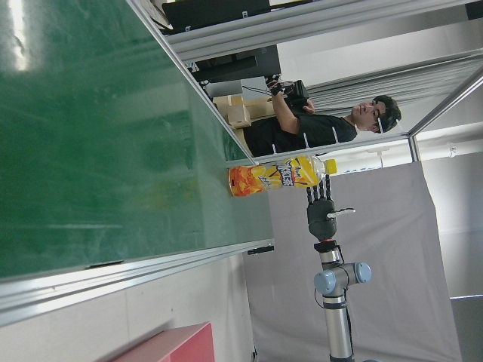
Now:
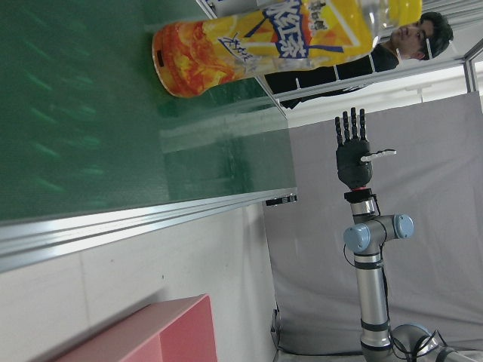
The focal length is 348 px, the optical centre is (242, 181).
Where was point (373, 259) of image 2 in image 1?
[339, 300]
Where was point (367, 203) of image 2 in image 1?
[333, 252]
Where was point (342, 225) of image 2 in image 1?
[312, 272]
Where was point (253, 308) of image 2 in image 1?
[235, 348]
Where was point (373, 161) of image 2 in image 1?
[337, 218]
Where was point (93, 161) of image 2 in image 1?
[188, 226]
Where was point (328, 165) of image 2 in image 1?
[300, 219]
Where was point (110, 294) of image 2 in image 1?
[140, 319]
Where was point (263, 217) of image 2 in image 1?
[244, 265]
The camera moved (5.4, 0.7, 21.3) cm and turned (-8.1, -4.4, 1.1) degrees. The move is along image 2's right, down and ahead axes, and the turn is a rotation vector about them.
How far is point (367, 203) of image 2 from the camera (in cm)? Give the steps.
In image 1: (333, 252)
Lens distortion: small
Without the rotation = (333, 252) rotated by (8.1, 4.4, -1.1) degrees = (361, 201)
Parallax in x = 361 - 367 = -6 px, too small to triangulate
Depth by eye ~ 111.7 cm
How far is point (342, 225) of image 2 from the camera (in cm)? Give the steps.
In image 1: (312, 272)
Lens distortion: small
Without the rotation = (312, 272) rotated by (8.1, 4.4, -1.1) degrees = (339, 221)
Parallax in y = 221 - 225 = -4 px, too small to triangulate
Depth by eye ~ 148.5 cm
